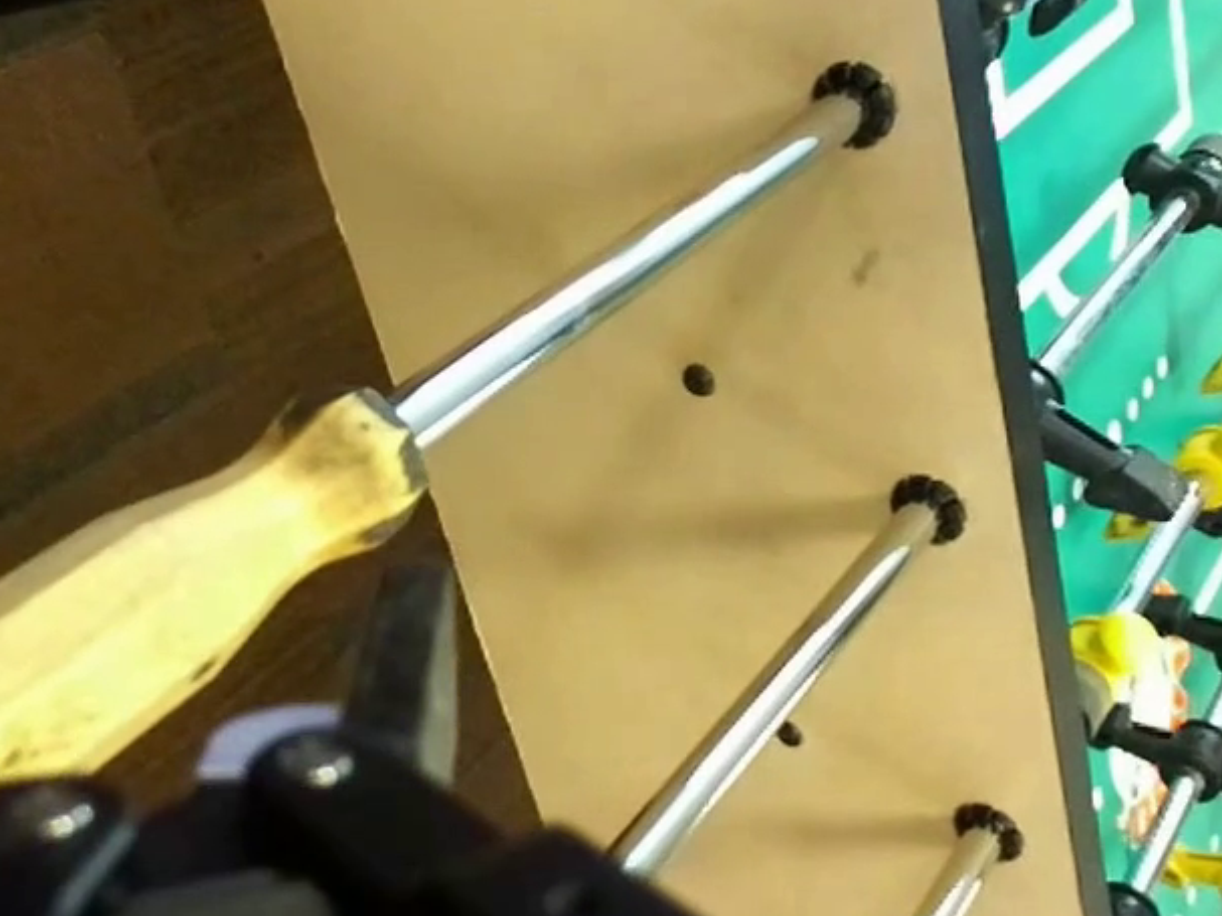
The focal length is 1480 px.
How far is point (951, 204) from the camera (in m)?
0.47
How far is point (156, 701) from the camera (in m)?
0.26
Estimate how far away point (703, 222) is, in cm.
40.4
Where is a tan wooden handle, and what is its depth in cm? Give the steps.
Pixel: (79, 649)
Edges: (69, 536), (174, 705)
Apparent size = √((174 − 69)² + (705 − 536)²) = 199 px
Physical size ≈ 3.6 cm
Distance from the camera = focal length × physical size / apparent size = 1480 × 3.6 / 199 = 26.8 cm
